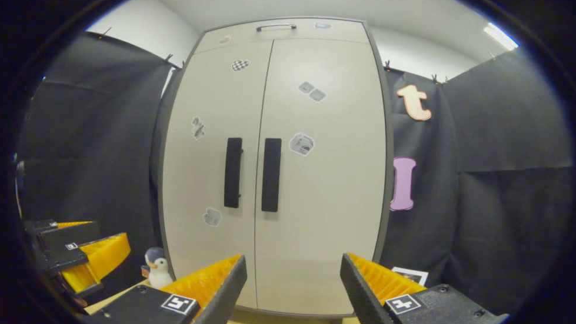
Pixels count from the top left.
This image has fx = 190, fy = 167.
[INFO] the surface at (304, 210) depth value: 0.31 metres.
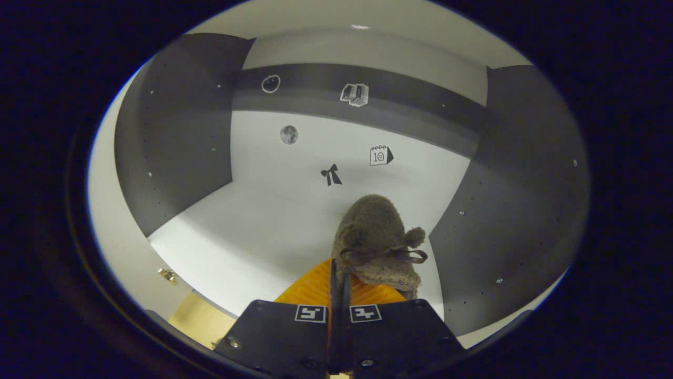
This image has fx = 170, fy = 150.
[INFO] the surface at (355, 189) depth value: 0.31 metres.
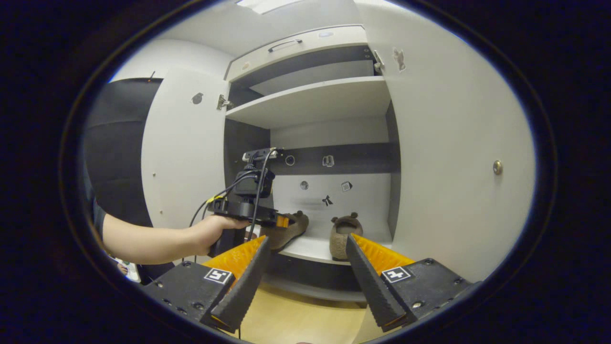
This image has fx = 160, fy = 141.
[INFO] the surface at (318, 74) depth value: 0.42 metres.
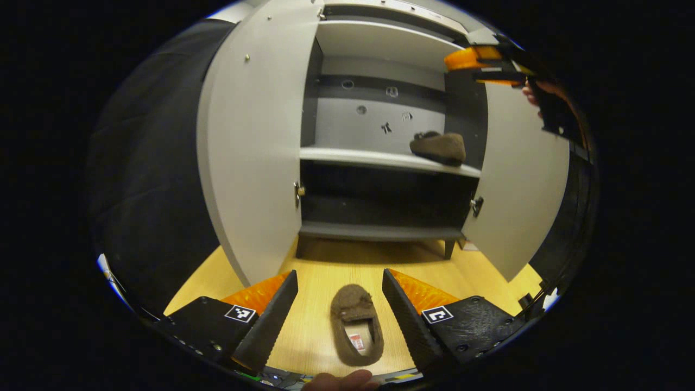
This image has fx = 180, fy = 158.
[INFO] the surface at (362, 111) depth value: 0.54 metres.
